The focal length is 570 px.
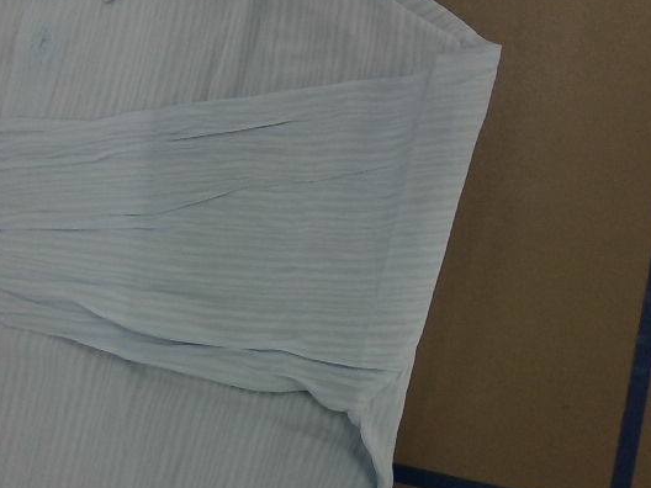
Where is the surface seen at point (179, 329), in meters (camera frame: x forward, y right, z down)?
(0.308, -0.080, 0.047)

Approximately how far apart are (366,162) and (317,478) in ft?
0.562

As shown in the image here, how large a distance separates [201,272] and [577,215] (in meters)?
0.205

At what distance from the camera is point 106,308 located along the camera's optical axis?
310 mm

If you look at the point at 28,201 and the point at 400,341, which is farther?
the point at 28,201

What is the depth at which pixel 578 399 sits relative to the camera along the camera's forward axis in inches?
11.73

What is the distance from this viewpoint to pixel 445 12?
32.0 cm

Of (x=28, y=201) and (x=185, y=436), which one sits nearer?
(x=185, y=436)

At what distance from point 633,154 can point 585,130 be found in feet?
0.092

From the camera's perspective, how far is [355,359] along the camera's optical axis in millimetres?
295

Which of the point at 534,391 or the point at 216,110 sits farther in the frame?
the point at 216,110

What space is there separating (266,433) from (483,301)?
0.136 m

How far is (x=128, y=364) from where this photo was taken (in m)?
0.310

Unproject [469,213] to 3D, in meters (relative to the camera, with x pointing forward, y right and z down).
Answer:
(0.310, 0.077, -0.016)

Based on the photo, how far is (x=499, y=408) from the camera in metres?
0.300

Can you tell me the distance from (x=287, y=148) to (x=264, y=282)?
2.99 inches

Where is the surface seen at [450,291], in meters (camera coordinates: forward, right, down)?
(0.307, 0.067, 0.026)

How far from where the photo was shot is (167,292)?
1.028 feet

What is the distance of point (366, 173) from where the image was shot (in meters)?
0.313

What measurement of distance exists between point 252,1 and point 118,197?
0.135m

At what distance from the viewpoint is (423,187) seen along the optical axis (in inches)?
11.77
